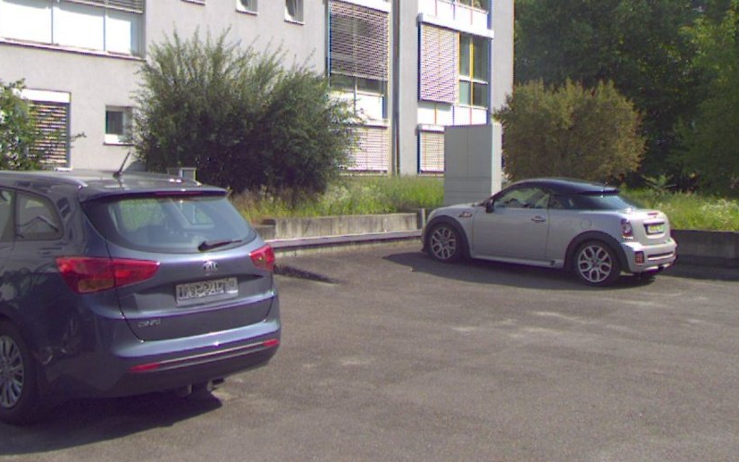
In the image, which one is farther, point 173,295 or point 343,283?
point 343,283

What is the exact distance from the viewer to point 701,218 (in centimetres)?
1451

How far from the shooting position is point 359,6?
23677 mm

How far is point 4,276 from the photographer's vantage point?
528cm

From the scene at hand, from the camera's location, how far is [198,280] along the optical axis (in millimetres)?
5178

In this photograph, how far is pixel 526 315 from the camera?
9603 mm

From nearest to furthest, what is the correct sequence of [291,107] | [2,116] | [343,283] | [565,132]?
[343,283], [2,116], [291,107], [565,132]

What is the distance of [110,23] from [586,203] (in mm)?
10037

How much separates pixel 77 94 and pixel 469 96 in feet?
49.6

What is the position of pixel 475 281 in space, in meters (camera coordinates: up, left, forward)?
(-0.63, -1.35, 11.89)

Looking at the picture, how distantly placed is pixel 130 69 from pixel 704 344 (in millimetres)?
12655

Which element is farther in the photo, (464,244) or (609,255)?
(464,244)

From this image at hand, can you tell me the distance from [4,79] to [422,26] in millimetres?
13944

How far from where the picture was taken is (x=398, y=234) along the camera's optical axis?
15.7m

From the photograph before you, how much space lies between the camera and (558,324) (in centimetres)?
914

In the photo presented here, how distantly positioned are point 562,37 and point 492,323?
30790mm

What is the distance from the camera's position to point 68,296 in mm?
4840

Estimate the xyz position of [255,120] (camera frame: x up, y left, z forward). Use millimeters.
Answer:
(1673, 1812, 13810)

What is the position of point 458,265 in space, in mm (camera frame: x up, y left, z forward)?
(-482, -1284, 13394)

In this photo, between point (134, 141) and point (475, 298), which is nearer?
point (475, 298)

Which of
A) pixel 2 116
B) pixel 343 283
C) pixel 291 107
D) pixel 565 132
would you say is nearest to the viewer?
pixel 343 283

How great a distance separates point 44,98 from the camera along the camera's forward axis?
16.0m

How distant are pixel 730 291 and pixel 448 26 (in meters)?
17.1
